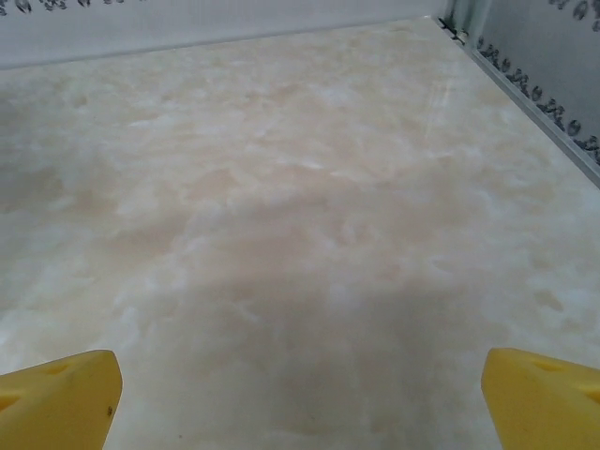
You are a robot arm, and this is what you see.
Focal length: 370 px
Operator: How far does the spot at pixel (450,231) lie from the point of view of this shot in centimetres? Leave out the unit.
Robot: 22.5
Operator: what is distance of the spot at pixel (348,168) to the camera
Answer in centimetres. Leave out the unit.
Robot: 26.3
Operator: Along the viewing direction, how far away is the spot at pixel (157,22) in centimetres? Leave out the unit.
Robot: 40.3
